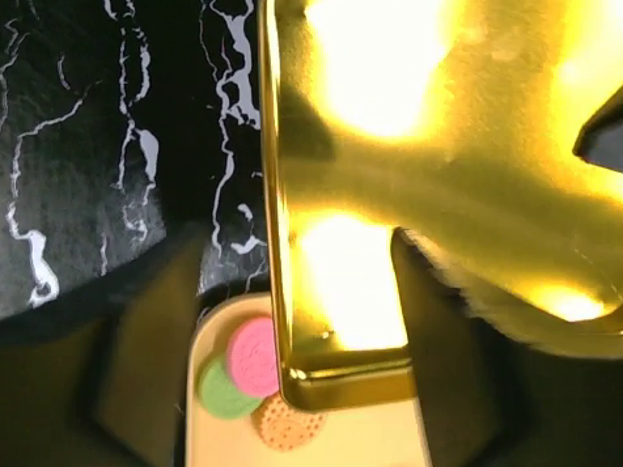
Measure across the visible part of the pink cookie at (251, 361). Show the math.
True span ≈ 4.2 cm
Edges: (247, 320), (255, 395)
Apparent span = √((255 − 247)² + (395 − 320)²) = 75 px
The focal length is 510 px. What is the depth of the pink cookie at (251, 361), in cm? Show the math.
Distance from the camera = focal length × true span ÷ apparent span = 510 × 4.2 ÷ 75 = 28.6 cm
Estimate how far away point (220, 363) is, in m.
0.288
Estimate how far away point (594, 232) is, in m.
0.204
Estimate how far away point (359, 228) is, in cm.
18.7
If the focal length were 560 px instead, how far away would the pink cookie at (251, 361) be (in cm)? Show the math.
Distance from the camera = focal length × true span ÷ apparent span = 560 × 4.2 ÷ 75 = 31.4 cm
